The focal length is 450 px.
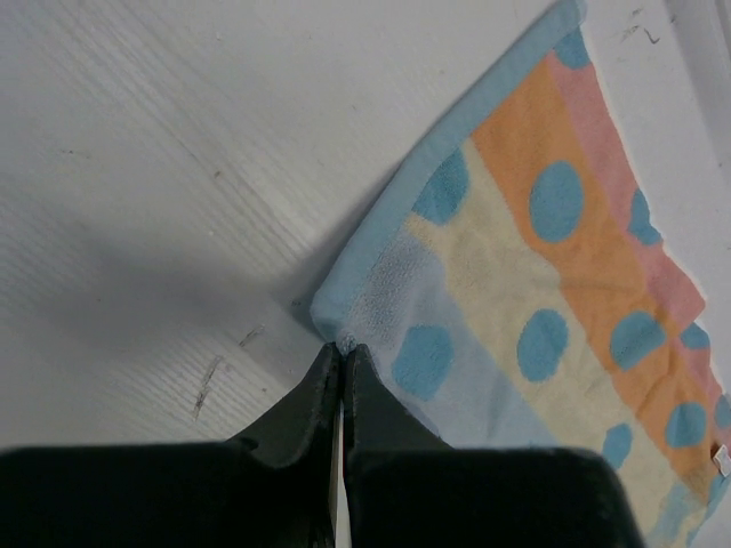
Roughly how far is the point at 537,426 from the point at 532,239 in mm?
125

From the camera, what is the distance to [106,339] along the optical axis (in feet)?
0.525

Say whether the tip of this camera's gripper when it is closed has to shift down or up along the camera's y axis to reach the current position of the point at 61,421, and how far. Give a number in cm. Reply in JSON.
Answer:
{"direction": "down", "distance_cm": 2.7}

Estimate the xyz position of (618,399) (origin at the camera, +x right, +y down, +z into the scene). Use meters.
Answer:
(0.180, 0.089, 0.323)

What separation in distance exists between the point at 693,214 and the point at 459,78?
231 millimetres

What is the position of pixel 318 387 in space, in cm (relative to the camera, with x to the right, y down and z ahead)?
(-1.3, 2.6, 10.4)

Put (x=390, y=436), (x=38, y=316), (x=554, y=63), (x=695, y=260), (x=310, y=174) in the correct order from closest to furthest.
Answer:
(x=390, y=436) < (x=38, y=316) < (x=310, y=174) < (x=554, y=63) < (x=695, y=260)

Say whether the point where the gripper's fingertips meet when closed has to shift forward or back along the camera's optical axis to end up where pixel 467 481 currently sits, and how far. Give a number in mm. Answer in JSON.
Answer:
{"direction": "back", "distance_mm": 116}

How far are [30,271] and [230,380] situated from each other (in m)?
0.080

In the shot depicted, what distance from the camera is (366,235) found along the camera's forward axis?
0.195 m

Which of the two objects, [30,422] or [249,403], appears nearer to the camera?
[30,422]

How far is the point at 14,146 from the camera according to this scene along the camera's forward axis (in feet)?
0.450

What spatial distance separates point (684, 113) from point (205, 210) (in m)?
0.310

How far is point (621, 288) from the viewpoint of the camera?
0.295 meters

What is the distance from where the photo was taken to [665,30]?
266mm

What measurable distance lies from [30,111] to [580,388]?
1.055 feet

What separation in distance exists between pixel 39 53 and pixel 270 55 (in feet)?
0.237

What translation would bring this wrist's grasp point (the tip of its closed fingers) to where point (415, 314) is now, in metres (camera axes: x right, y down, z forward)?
(0.029, -0.006, 0.069)

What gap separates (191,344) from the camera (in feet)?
0.571

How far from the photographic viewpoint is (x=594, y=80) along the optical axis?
24.7cm

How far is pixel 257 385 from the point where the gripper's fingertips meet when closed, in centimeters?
6.3

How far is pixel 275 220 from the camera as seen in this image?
180 mm

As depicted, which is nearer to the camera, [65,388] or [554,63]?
[65,388]

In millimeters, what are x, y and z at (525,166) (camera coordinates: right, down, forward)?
(80, -59, 233)

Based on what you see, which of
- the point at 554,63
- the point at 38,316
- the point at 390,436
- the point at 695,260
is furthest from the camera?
the point at 695,260

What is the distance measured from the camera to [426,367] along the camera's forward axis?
8.96 inches

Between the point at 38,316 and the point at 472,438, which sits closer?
the point at 38,316
